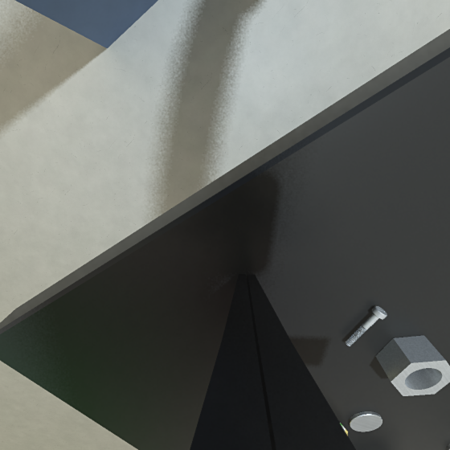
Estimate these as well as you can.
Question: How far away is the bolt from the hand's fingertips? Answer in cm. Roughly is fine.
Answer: 6 centimetres

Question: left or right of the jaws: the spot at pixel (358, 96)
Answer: right

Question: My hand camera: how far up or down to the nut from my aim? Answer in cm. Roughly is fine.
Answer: 3 centimetres down

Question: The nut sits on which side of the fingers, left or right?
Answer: right

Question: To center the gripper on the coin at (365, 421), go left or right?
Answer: right

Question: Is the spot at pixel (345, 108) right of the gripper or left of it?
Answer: right

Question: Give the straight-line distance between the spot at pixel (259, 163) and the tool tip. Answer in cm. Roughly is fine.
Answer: 5 centimetres

